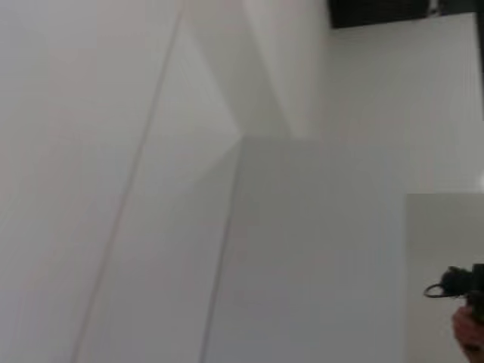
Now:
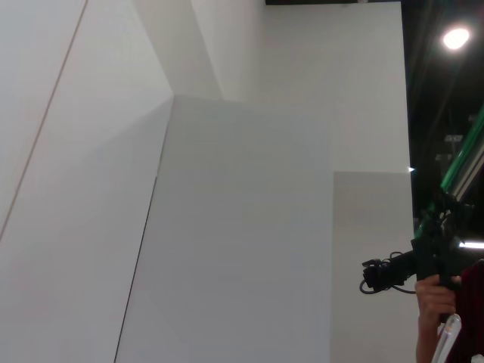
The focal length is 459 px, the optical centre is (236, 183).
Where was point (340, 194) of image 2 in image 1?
[417, 219]
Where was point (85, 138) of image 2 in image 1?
[162, 192]
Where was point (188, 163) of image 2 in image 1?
[257, 202]
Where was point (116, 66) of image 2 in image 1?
[188, 122]
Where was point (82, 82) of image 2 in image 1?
[159, 142]
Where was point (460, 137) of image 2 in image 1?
out of view
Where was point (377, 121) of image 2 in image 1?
[453, 140]
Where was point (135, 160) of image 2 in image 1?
[208, 204]
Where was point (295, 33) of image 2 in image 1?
[361, 56]
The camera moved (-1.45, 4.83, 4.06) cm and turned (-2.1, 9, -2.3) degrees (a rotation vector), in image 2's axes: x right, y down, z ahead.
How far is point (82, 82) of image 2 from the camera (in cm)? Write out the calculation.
Match in image 1: (159, 142)
Lens distortion: small
Corrected for the turn = (159, 142) rotated by (2.1, -9, 2.3) degrees = (84, 118)
Shift in y = 118 - 82 = 36 px
Pixels from centre = 118 - 183 = -65 px
Depth = (focal length × move down - pixels from centre × move ahead) / shift = (459 × 4.83 - (-65) × 4.06) / 36 = (2216.97 - (-263.9)) / 36 = 2480.87 / 36 = 68.9 cm
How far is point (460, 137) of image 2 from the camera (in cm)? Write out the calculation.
Match in image 1: out of view, so can't triangulate
Estimated depth ≈ 377.9 cm
